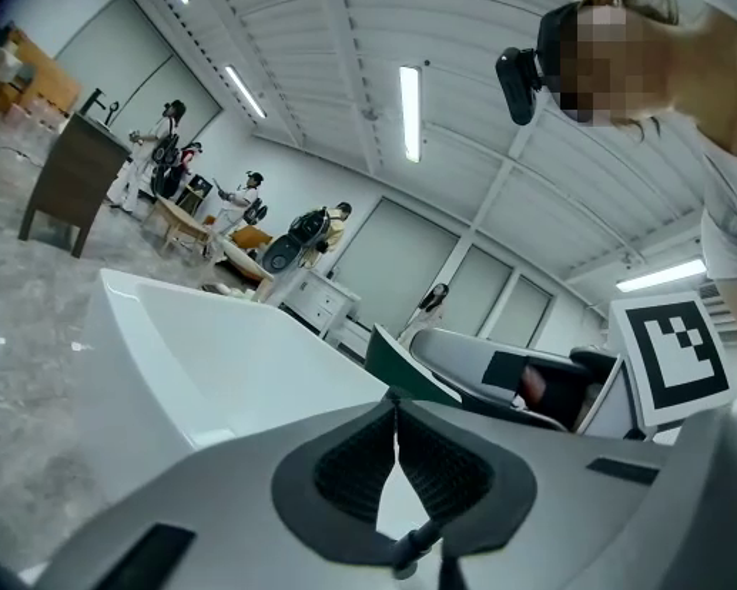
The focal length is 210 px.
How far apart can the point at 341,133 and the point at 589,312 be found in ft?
17.286

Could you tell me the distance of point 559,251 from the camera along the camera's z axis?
94.13 inches

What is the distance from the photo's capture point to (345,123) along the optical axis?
2901 mm

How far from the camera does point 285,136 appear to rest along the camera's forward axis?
4.132 meters

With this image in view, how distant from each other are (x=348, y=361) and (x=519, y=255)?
346.0 cm

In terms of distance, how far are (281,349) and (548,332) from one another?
12.012 ft

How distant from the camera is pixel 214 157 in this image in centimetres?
414.0

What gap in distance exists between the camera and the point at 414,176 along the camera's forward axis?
3215 mm

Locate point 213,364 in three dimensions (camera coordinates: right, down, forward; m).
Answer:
(-0.483, 0.211, 0.584)

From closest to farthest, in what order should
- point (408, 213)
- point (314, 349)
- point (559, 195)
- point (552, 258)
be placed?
point (314, 349)
point (559, 195)
point (552, 258)
point (408, 213)

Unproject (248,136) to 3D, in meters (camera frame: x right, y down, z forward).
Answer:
(-3.130, -3.986, 4.433)

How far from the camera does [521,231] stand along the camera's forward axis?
2.659m

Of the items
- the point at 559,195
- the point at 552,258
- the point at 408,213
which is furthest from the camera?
the point at 408,213

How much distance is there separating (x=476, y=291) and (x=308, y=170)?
3.992 meters

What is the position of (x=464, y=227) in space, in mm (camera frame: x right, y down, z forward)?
(1596, -1157, 3312)

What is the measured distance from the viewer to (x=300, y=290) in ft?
10.011

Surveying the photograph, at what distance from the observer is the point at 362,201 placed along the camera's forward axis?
3750 mm

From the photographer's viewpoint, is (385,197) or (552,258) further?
(385,197)

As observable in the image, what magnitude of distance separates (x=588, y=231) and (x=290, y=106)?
508.0 cm

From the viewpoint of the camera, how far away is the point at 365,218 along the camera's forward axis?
12.085ft

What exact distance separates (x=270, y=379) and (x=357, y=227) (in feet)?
10.742

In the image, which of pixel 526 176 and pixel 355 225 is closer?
pixel 526 176

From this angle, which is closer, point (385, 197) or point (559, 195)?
point (559, 195)
